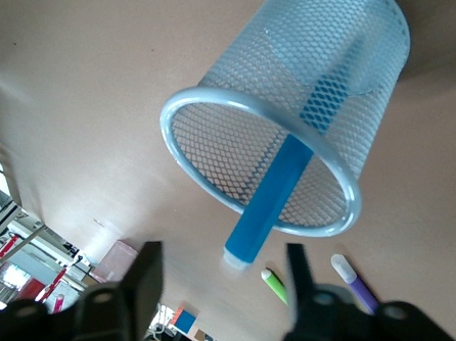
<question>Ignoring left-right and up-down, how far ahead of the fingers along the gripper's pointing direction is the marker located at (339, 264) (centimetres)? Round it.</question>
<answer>About 24 centimetres</answer>
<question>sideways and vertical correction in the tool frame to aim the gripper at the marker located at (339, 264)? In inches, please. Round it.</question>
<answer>Right 4 inches; down 5 inches</answer>
